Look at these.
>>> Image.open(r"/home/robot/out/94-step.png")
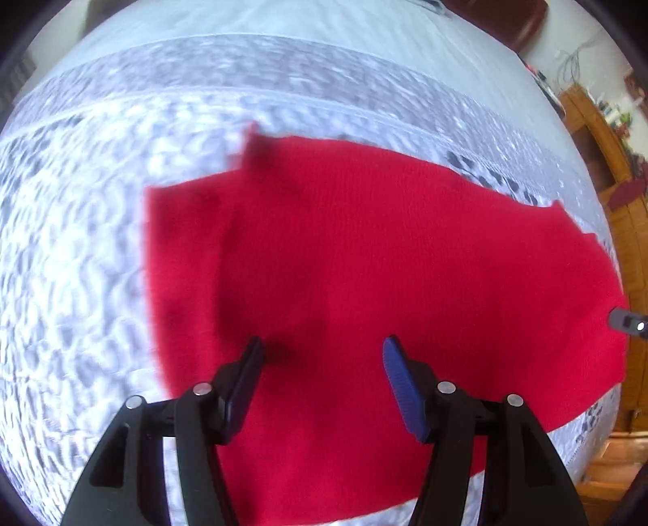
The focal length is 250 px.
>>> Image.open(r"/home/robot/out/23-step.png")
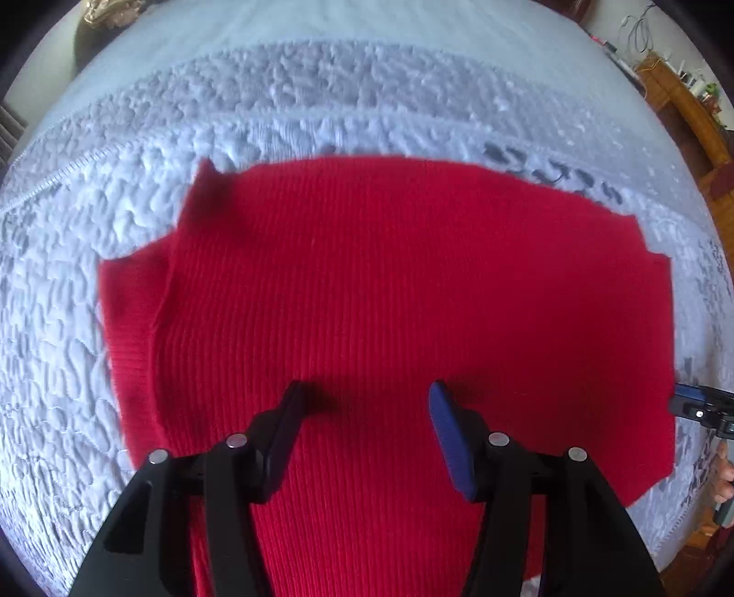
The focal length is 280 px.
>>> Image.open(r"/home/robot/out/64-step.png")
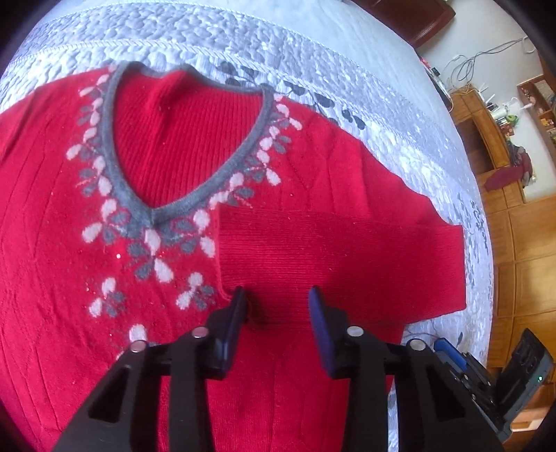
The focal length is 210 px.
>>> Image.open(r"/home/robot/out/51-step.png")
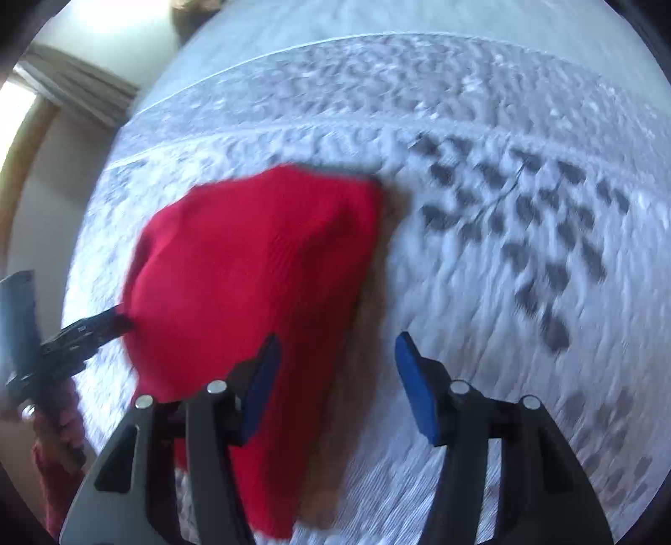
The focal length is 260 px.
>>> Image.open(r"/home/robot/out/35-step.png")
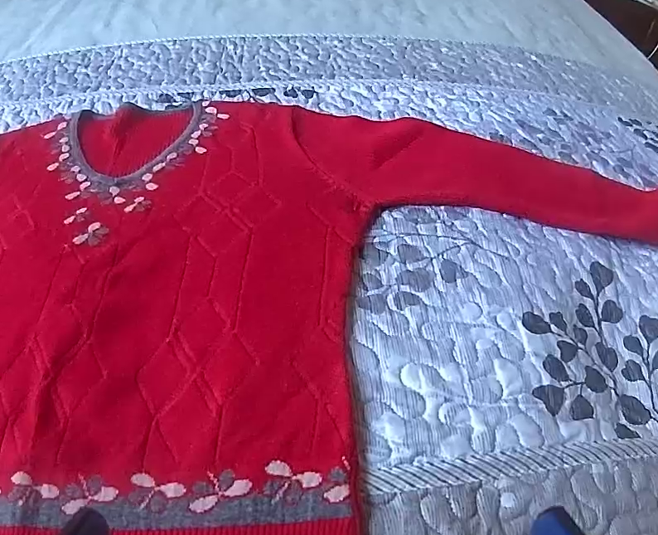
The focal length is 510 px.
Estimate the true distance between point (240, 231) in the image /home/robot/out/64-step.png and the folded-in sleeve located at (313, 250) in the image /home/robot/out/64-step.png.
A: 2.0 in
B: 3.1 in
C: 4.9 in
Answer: A
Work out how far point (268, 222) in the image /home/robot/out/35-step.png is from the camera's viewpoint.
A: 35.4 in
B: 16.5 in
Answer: B
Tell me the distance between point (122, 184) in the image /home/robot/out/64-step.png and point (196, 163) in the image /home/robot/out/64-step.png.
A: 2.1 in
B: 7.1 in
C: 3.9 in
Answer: A
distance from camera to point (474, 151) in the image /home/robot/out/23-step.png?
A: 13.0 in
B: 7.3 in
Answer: B
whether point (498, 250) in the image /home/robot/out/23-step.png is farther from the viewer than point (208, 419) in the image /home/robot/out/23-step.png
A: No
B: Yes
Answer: B
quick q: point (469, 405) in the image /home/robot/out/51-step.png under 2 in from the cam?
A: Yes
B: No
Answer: B
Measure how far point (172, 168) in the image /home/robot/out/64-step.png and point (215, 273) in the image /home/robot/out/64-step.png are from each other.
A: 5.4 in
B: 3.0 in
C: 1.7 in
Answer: B
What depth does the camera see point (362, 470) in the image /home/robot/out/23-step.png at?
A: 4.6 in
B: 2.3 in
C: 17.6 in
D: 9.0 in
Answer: A
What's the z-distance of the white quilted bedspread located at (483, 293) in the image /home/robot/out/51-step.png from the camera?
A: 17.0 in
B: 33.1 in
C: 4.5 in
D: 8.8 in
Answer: C
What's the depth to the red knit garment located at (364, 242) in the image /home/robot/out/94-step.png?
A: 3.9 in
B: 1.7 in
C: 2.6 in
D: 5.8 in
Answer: D
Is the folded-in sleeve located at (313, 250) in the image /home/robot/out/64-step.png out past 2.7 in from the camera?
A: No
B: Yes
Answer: B
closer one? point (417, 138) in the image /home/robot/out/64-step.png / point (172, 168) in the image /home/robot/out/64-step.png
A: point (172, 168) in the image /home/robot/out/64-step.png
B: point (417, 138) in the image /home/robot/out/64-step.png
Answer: A
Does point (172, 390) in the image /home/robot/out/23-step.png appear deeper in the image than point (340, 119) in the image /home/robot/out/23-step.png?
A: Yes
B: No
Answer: B
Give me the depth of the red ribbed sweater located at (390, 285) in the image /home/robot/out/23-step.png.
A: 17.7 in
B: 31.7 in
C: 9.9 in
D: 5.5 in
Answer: D
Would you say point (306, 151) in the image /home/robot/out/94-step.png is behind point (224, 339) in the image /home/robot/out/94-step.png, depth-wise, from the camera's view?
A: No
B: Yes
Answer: B
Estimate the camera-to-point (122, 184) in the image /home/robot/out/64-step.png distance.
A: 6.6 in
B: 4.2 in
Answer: B
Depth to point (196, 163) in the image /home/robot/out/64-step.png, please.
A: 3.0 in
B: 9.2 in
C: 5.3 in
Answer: C
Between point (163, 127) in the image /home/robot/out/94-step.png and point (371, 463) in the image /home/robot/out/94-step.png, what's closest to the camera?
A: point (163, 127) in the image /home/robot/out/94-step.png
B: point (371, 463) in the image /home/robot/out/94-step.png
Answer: B
